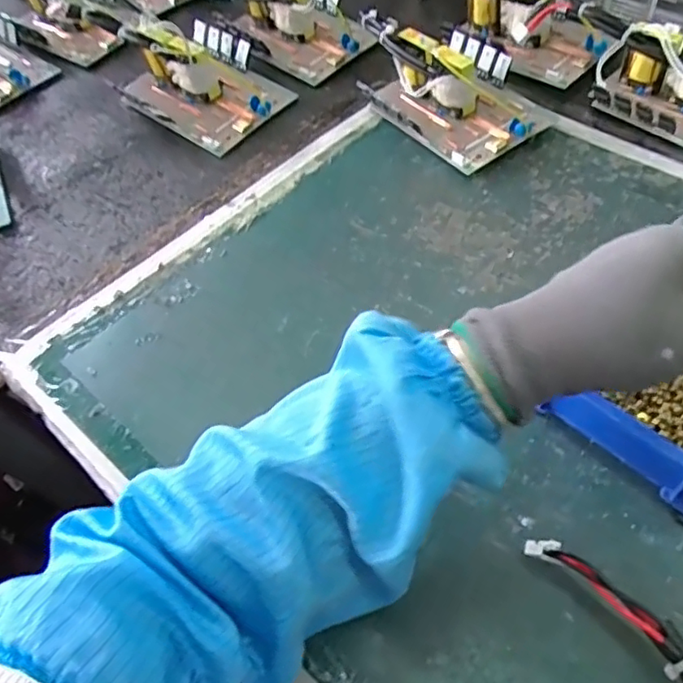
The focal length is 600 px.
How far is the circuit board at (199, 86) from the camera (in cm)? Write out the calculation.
Endpoints: (123, 27), (275, 115)
Actual size ≈ 17.8 cm
Size in the image = √((275 − 123)² + (115 − 27)²) = 176 px
Depth = focal length × actual size ÷ size in the image = 600 × 17.8 ÷ 176 = 60.7 cm
